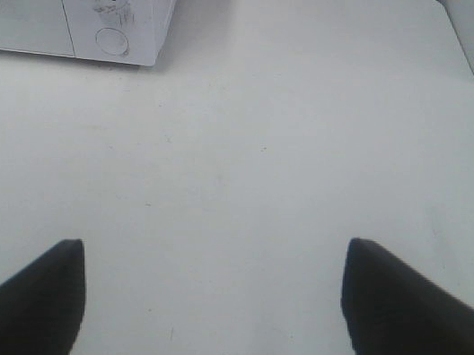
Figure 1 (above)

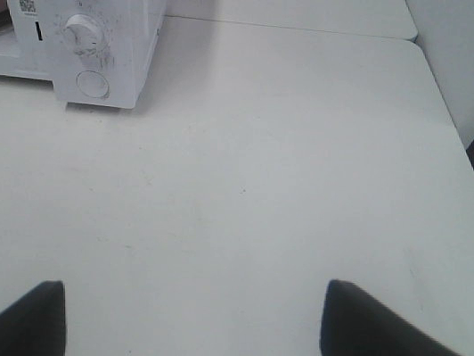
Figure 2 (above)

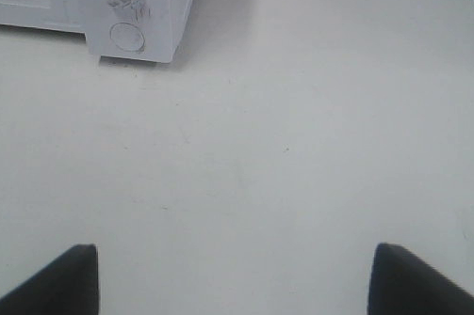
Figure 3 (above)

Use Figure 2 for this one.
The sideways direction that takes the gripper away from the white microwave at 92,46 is right.
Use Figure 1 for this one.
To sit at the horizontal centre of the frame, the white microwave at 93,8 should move right.
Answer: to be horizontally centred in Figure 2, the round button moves right.
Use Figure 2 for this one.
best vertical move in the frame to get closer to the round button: up
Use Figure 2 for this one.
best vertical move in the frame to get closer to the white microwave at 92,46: up
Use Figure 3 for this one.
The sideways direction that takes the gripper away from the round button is right.
